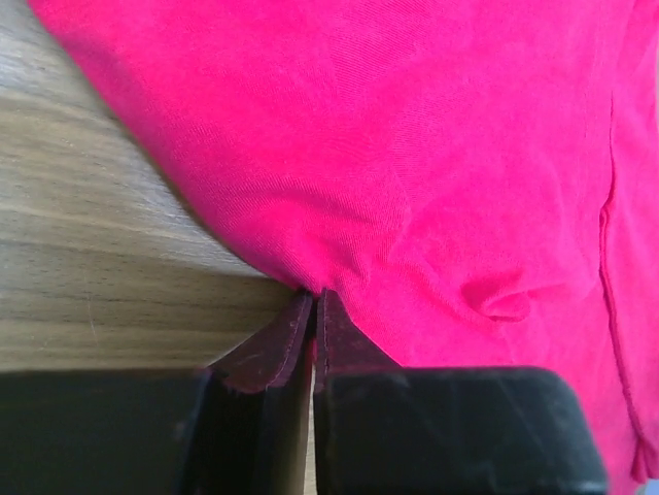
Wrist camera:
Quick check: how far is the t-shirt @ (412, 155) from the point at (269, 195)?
5.6 centimetres
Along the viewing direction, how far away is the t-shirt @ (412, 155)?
14.5 centimetres
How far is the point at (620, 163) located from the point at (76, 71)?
26.8 centimetres
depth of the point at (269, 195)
12.0 centimetres
